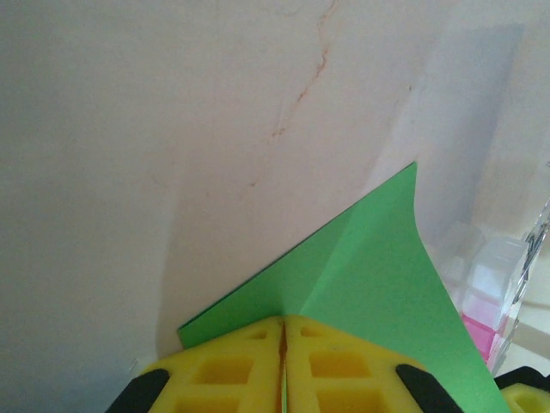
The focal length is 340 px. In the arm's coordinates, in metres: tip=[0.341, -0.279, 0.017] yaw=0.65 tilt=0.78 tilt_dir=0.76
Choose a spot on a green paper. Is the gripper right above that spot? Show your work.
Green paper: pixel (363, 277)
Going straight down, the gripper lands at: (280, 331)
Gap right in the picture: about 0.038 m
Gap up in the picture: about 0.001 m
Picture right, in the arm's axes = (cos(yaw), sin(yaw)) = (cos(0.65), sin(0.65)) = (0.796, 0.605)
Picture up, in the arm's axes = (-sin(yaw), cos(yaw)) = (-0.605, 0.796)
Move = gap right * picture right + gap up * picture up = 0.038 * (0.796, 0.605) + 0.001 * (-0.605, 0.796) = (0.030, 0.024) m
Goal = tip + move = (0.341, -0.279) + (0.030, 0.024) = (0.371, -0.255) m
Length of the move = sqrt(0.030^2 + 0.024^2) = 0.038 m
Lined up (within 0.02 m)? 0.038 >= 0.02, so no
